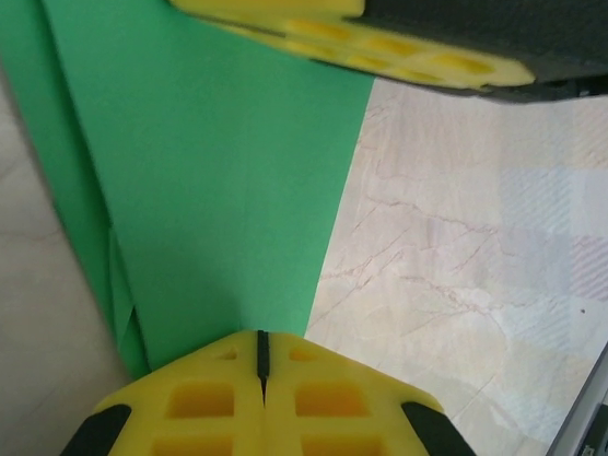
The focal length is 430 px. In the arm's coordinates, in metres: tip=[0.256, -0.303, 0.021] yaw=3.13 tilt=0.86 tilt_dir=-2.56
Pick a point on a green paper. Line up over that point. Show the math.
Green paper: pixel (221, 138)
Where the gripper would land: (247, 350)
Offset right in the image ≈ -0.010 m
Offset up in the image ≈ 0.047 m
Image right, in the arm's axes = (cos(yaw), sin(yaw)) = (cos(3.13), sin(3.13)) = (-1.000, 0.012)
Image up, in the arm's axes = (-sin(yaw), cos(yaw)) = (-0.012, -1.000)
Move = offset right · image right + offset up · image up = -0.010 · (-1.000, 0.012) + 0.047 · (-0.012, -1.000) = (0.009, -0.047) m
Target = tip + move = (0.256, -0.303) + (0.009, -0.047) = (0.265, -0.350) m
Length of the move = √(0.009² + (-0.047)²) = 0.048 m
Lined up before the move (within 0.02 m)? 0.048 ≥ 0.02, so no
